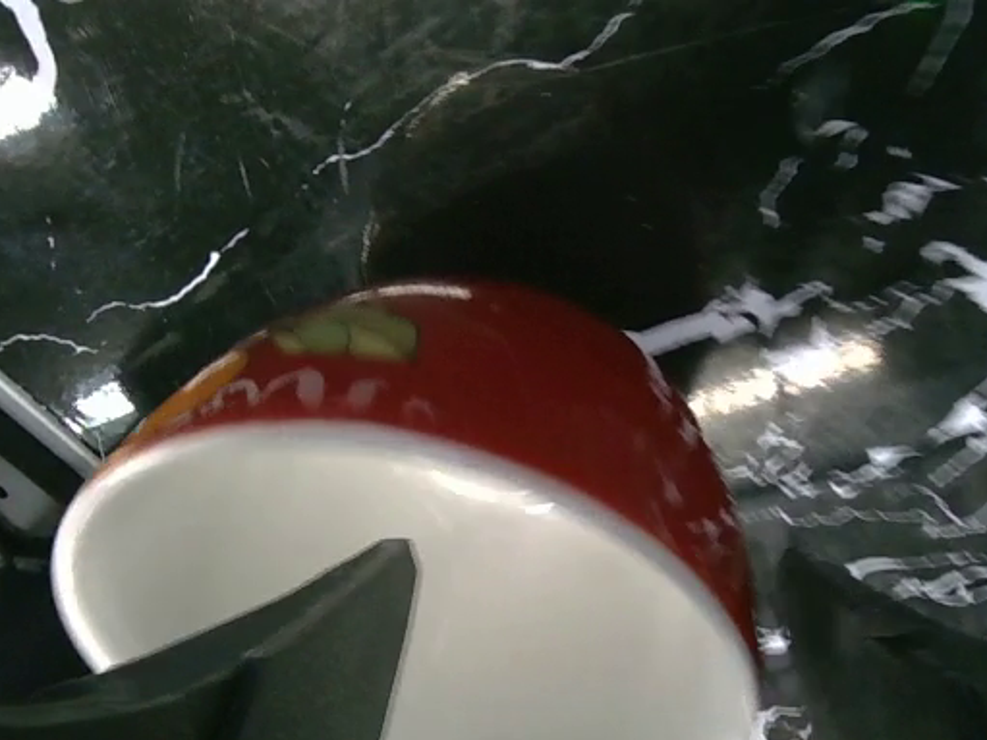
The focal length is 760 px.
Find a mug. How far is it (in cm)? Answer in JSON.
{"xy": [472, 420], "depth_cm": 8.8}
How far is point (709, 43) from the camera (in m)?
0.126
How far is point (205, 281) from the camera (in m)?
0.168
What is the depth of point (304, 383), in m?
0.091
